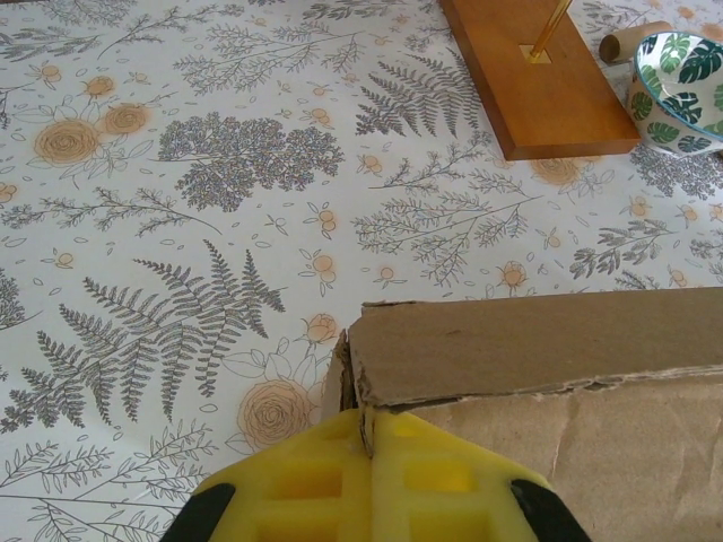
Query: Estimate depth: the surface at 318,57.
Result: 376 millimeters
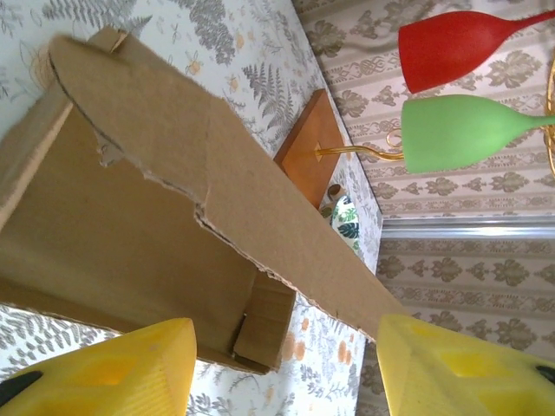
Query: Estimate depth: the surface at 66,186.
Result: 226 millimeters
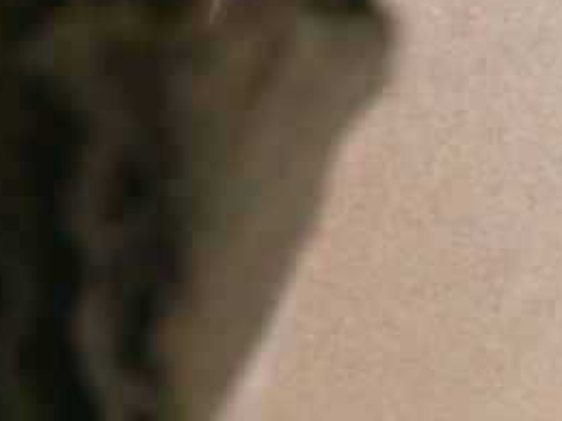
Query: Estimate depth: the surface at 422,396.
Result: 123 millimeters
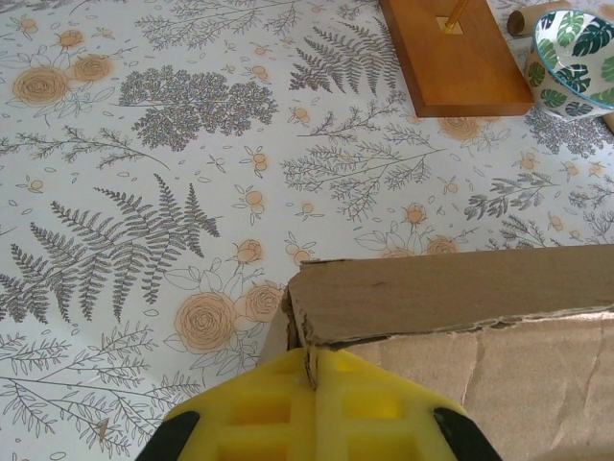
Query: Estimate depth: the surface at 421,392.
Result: 69 millimeters
